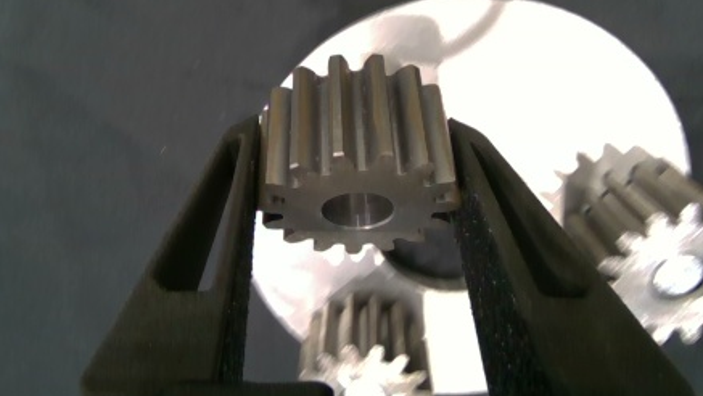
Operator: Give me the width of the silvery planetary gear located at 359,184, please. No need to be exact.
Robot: Around 4 centimeters
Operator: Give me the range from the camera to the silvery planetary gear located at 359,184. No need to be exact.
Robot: Around 10 centimeters
